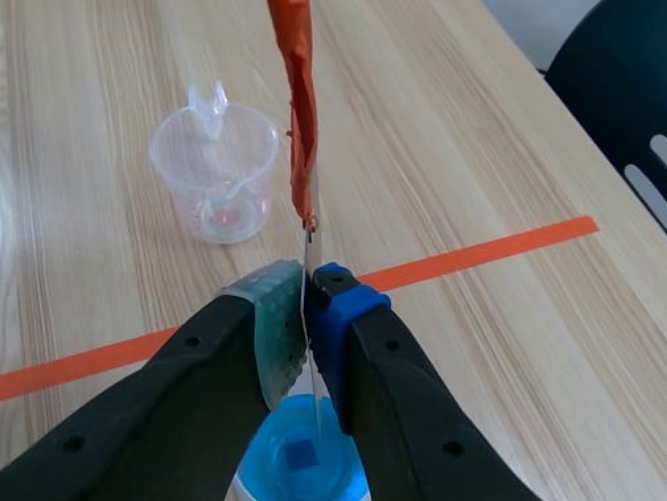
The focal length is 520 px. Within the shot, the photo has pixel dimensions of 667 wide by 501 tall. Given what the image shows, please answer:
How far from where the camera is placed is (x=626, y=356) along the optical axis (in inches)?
16.17

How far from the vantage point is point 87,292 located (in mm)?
418

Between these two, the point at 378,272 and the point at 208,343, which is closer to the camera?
the point at 208,343

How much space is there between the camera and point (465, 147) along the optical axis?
52.8 centimetres

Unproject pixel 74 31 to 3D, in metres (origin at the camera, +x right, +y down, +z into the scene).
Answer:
(-0.285, -0.242, 0.588)

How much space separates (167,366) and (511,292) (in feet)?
1.31

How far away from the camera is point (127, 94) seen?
0.54 metres

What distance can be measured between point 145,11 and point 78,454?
2.148 feet

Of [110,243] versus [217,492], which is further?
[110,243]

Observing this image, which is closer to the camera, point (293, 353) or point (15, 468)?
point (15, 468)

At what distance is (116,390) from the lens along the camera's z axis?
0.07m

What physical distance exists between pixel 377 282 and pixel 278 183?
0.14m

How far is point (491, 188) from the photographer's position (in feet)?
1.64

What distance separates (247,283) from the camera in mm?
110

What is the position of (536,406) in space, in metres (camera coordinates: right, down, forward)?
(0.156, 0.120, 0.385)

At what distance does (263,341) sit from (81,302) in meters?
0.36

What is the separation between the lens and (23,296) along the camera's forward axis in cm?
41.3

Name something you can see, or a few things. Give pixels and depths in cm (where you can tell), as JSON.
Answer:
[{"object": "orange strip", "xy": [295, 83]}, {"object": "blue cup", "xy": [303, 467], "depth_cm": 34.1}]
